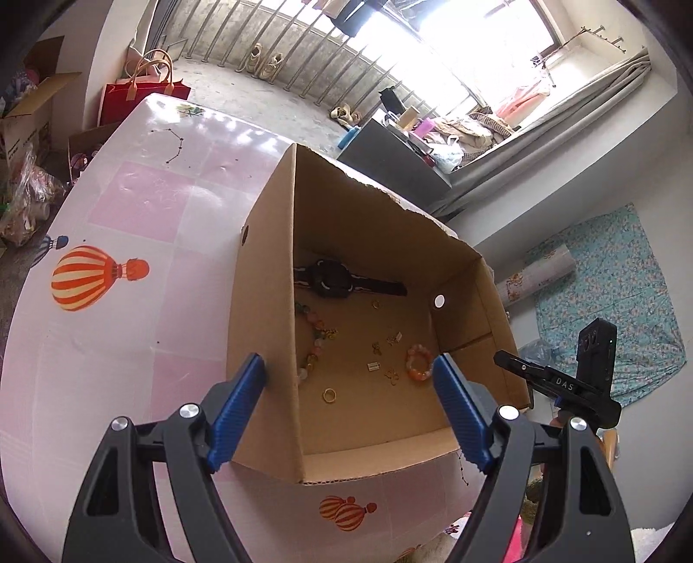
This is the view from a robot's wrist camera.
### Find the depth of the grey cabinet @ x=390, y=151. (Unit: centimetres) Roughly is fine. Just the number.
117

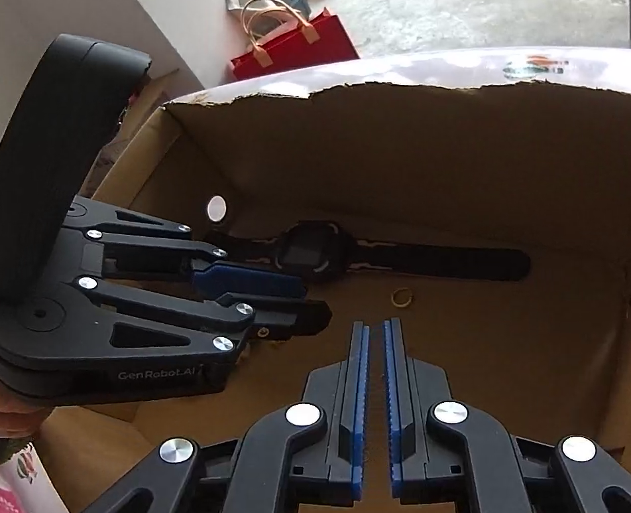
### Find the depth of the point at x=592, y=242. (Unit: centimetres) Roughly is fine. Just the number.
18

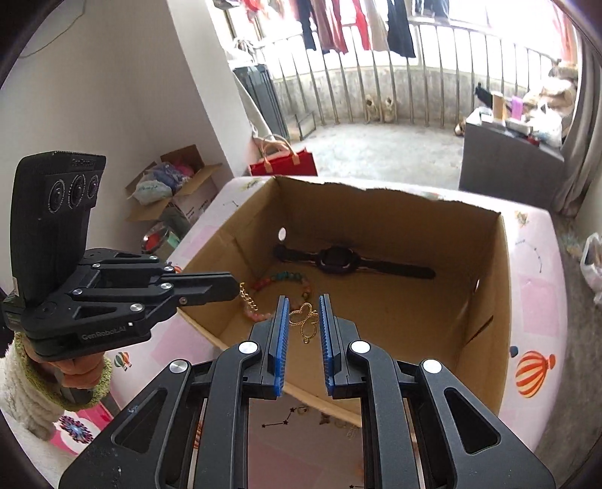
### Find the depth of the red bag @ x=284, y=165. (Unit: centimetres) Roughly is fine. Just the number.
113

